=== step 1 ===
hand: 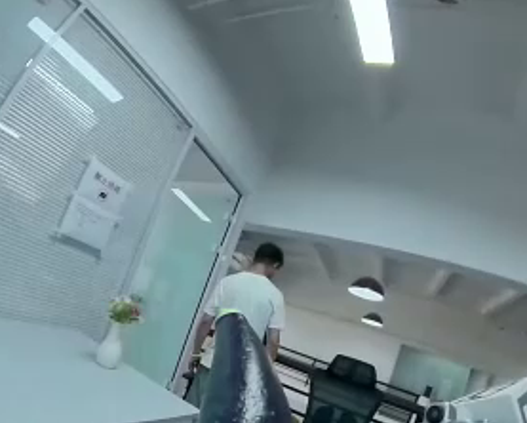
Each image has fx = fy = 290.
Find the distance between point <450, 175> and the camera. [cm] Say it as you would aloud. two hundred fifty centimetres
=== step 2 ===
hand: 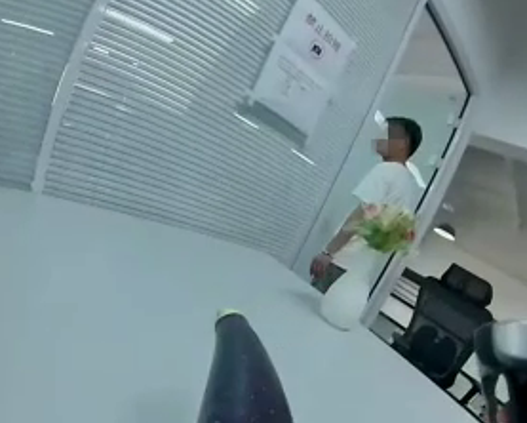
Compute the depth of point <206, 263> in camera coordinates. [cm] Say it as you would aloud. seventy-one centimetres
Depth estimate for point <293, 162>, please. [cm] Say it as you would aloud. one hundred twenty-six centimetres
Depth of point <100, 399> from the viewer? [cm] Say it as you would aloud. nineteen centimetres
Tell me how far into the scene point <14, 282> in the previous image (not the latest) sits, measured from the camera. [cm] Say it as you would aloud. one hundred sixteen centimetres
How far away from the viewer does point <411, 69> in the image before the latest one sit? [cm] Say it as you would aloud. two hundred sixty-eight centimetres
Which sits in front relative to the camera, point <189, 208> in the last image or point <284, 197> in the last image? point <189, 208> in the last image
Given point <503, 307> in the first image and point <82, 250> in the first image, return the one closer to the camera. point <82, 250> in the first image
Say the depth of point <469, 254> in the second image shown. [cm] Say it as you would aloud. four hundred seventy-five centimetres
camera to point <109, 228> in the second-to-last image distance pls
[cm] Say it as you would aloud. one hundred seventy centimetres
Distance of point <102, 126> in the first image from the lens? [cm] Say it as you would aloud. one hundred sixty-five centimetres
